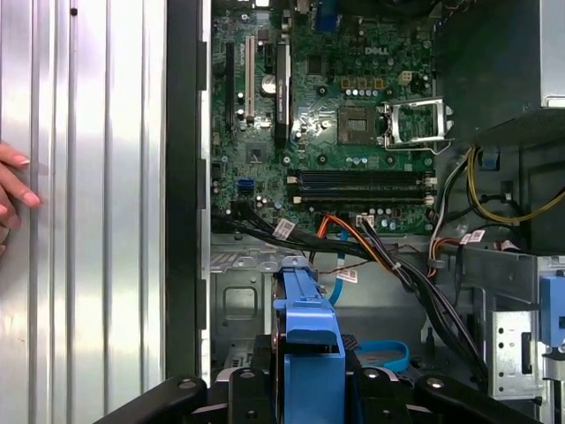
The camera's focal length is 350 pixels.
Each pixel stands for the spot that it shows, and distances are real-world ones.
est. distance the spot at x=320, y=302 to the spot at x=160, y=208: 0.294 metres
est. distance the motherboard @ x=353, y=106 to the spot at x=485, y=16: 0.140 metres
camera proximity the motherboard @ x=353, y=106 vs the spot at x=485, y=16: The spot at x=485, y=16
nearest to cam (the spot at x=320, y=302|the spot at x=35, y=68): The spot at x=320, y=302
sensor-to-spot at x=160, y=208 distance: 0.391 metres
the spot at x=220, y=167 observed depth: 0.369 metres
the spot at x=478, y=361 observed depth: 0.270 metres
